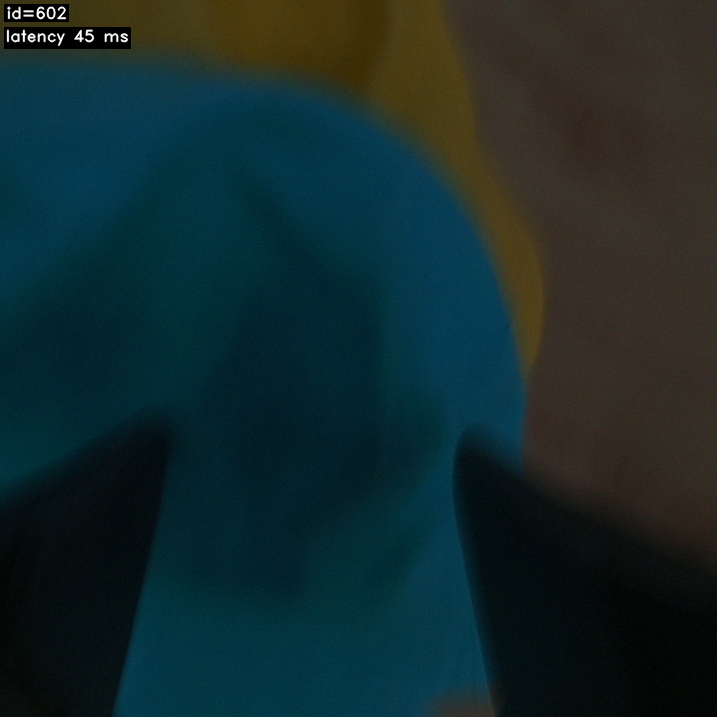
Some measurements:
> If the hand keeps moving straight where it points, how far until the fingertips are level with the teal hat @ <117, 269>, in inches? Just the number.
0.9
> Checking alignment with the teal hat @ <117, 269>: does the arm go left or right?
left
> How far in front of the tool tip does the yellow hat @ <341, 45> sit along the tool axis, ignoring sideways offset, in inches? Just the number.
3.1
